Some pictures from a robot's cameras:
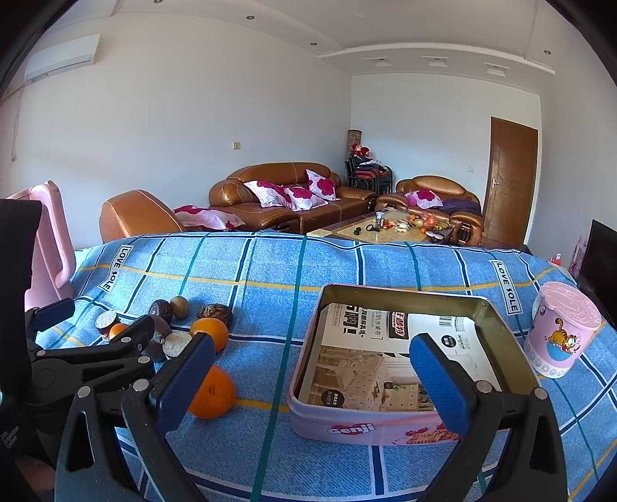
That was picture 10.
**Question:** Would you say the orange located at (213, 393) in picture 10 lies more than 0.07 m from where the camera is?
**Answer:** Yep.

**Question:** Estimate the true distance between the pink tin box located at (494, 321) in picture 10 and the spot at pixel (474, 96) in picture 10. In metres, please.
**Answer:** 4.42

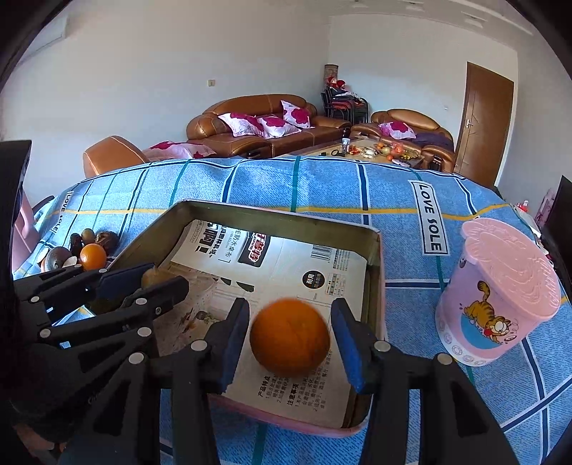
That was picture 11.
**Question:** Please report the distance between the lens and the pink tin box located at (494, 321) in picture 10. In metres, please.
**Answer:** 0.20

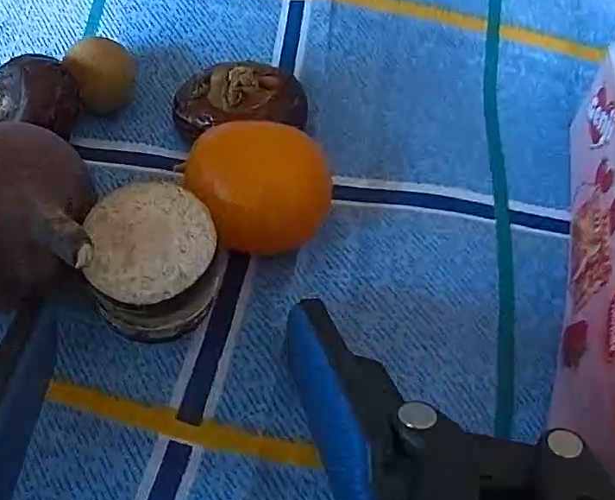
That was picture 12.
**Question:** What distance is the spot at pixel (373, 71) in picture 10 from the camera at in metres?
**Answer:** 3.14

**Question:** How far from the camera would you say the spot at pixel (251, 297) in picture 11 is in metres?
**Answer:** 0.17

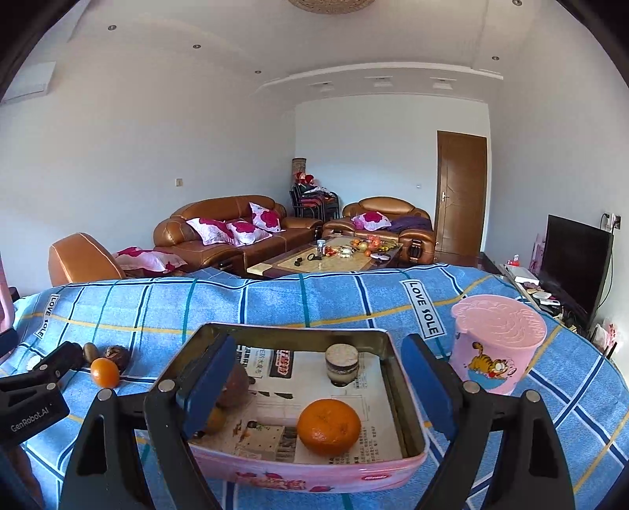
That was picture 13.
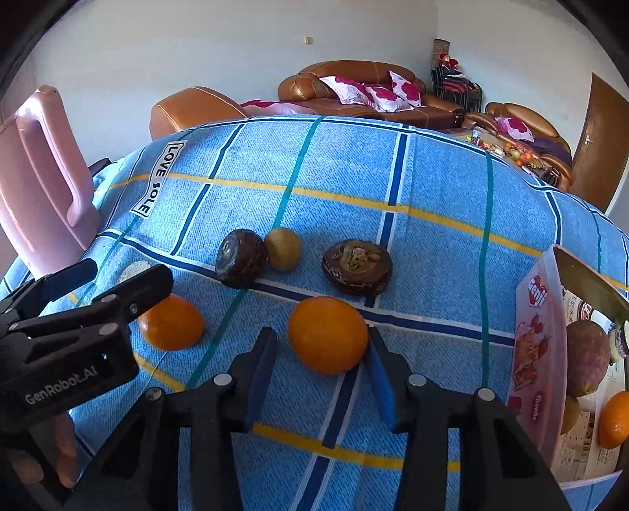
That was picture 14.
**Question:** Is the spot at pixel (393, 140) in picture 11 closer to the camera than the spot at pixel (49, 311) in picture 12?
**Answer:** Nope.

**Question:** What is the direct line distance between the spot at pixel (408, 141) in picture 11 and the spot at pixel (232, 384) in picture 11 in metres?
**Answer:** 3.23

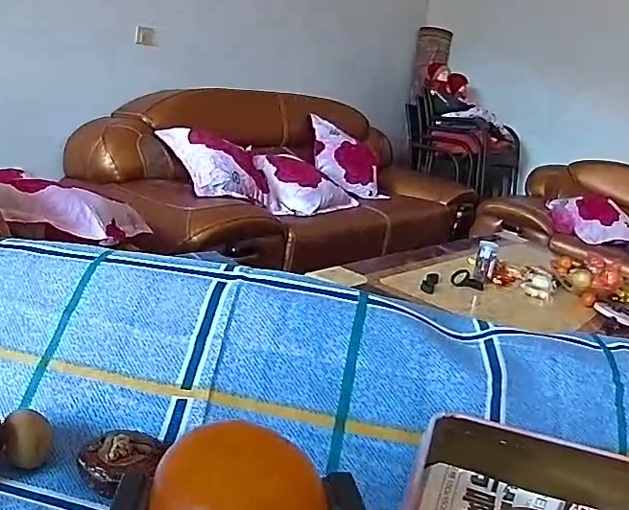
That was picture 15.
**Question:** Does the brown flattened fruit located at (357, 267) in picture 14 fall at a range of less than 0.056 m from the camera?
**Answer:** Nope.

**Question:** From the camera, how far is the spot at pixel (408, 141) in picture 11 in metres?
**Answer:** 2.42

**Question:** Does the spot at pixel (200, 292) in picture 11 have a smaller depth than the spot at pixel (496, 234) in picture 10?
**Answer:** Yep.

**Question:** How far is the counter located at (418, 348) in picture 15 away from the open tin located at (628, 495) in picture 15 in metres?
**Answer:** 0.14

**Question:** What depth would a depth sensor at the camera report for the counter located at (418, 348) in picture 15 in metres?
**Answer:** 0.31

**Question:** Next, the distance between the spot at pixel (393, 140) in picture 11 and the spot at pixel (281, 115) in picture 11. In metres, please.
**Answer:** 1.50

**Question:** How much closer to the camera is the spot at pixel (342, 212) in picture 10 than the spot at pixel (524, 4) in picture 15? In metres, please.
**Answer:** 1.21

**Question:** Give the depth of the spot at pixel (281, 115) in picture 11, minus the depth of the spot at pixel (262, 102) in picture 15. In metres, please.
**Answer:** -0.45

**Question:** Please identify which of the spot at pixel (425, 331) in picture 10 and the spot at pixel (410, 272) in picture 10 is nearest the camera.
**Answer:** spot at pixel (425, 331) in picture 10

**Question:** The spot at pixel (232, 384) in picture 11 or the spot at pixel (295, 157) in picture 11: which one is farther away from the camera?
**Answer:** spot at pixel (295, 157) in picture 11

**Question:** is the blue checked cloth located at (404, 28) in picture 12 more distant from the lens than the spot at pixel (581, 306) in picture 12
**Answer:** Yep.

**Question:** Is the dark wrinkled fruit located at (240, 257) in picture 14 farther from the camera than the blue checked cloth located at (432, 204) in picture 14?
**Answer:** Nope.

